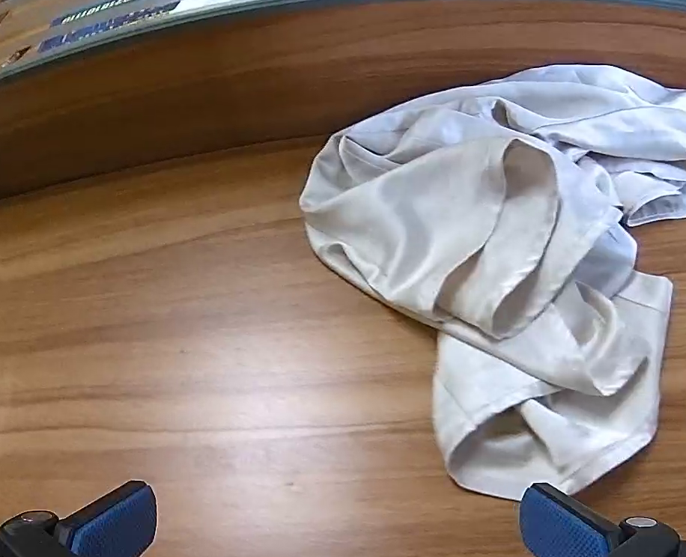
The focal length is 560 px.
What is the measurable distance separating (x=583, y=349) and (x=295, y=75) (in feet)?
0.990

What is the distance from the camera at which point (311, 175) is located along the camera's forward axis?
43.1 centimetres

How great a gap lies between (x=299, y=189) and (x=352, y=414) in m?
0.197

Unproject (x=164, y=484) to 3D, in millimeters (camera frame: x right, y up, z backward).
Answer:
(-114, -128, -323)

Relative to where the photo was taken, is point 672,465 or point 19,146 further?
point 19,146

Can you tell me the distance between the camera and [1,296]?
426 mm

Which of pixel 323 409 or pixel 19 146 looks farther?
pixel 19 146

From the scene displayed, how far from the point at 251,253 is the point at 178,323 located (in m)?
0.076

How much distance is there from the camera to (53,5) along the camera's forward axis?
343 millimetres

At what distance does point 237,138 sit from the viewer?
472 millimetres

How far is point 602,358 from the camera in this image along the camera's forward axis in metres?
0.335

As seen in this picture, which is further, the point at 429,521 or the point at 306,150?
the point at 306,150

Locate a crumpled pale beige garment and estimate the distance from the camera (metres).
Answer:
(513, 248), 0.361 metres

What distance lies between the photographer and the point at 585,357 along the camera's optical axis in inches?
13.41

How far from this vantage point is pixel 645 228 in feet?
1.334

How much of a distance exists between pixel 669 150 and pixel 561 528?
1.339 ft

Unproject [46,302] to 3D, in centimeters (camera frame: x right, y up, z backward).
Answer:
(-24.5, -1.4, -41.7)

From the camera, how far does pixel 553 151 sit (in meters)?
0.382
